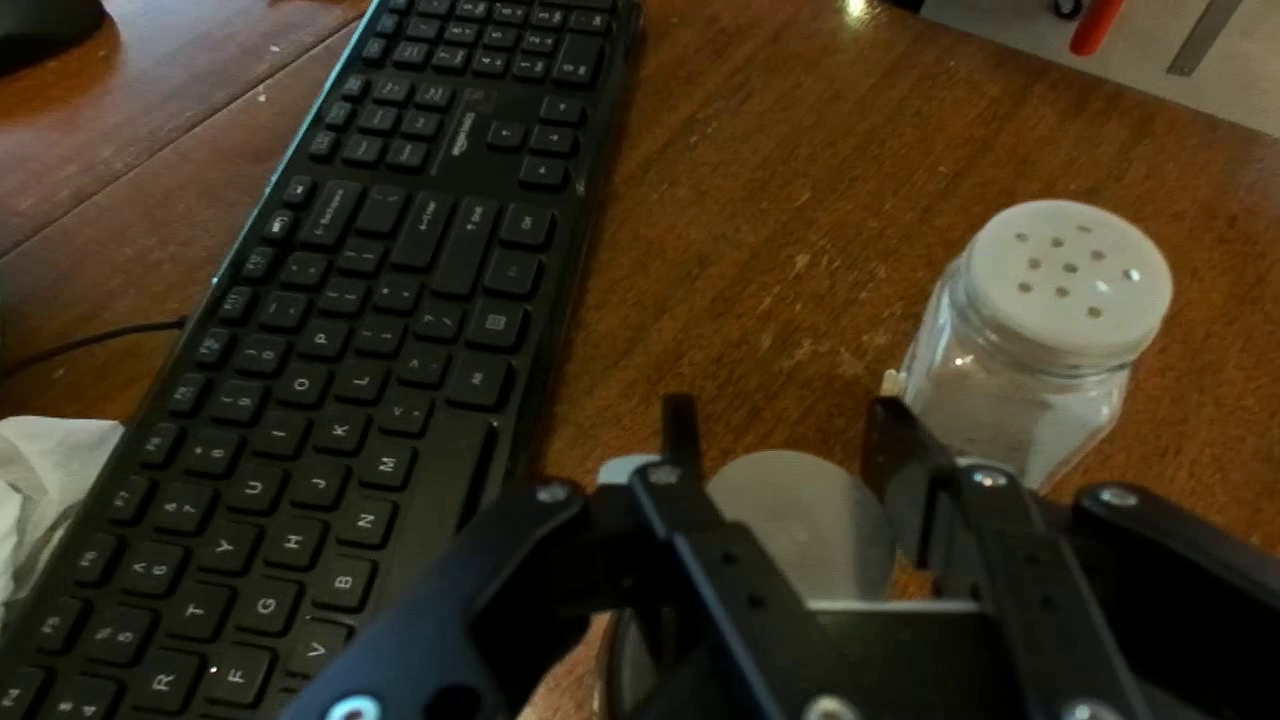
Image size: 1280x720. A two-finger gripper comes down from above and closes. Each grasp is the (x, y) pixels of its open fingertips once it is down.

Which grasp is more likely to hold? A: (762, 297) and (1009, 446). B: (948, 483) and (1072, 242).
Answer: B

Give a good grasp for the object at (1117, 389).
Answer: [[895, 290], [1166, 437]]

